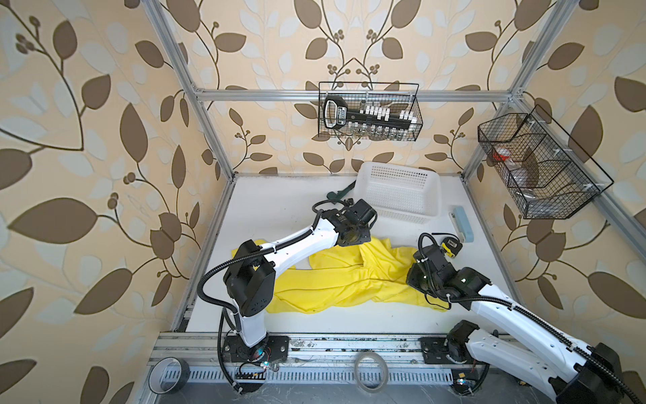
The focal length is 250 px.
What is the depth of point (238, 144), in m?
1.129
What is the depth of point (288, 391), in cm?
69.2
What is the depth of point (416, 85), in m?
0.886
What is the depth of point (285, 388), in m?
0.697
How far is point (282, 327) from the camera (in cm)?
82.6
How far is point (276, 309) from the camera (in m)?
0.813
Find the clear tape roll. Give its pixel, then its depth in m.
(384, 366), 0.694 m
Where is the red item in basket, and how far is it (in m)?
(500, 155), 0.826 m
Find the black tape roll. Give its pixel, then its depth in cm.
(169, 374), 71.9 cm
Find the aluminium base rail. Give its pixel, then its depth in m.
(202, 357), 0.750 m
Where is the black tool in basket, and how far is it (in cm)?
(336, 112), 86.2 cm
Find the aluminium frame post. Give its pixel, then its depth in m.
(562, 10), 0.722 m
